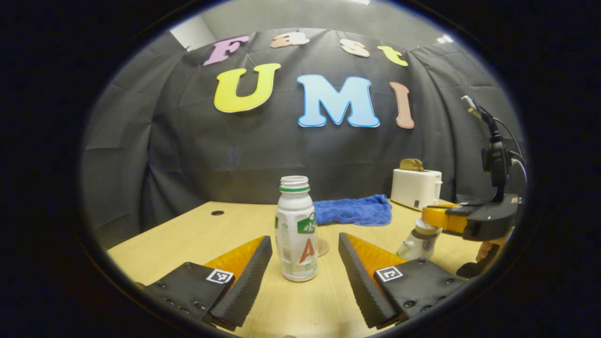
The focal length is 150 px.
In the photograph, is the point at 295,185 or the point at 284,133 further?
the point at 284,133

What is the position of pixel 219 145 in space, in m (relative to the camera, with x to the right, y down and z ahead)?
(-0.394, -0.146, 0.638)

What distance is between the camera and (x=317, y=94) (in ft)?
2.03

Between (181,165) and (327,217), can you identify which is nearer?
(327,217)

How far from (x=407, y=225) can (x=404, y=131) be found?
0.56 metres

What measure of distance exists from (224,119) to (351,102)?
0.62 metres

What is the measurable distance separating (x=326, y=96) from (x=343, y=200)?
0.54m

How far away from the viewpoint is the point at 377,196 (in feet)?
1.74

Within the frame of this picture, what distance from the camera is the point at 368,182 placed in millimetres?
655

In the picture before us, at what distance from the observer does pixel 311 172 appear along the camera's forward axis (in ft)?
2.12

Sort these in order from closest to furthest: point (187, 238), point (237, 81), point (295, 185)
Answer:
point (295, 185), point (187, 238), point (237, 81)

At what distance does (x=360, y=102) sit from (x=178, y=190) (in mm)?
1135

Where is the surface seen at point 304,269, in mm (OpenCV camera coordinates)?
(5, 177, 194)

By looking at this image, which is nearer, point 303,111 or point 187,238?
point 187,238

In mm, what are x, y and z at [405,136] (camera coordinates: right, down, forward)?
(555, -215, 636)

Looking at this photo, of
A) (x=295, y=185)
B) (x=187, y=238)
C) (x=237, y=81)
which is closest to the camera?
(x=295, y=185)

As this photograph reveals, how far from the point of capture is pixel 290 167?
0.65 metres

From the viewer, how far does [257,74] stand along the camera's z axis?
1.979 ft

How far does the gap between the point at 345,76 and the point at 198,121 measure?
0.82 metres

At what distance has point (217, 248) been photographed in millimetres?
294

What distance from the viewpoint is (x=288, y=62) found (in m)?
0.60

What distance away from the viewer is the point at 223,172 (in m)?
0.65

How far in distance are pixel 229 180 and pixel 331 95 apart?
0.67 metres
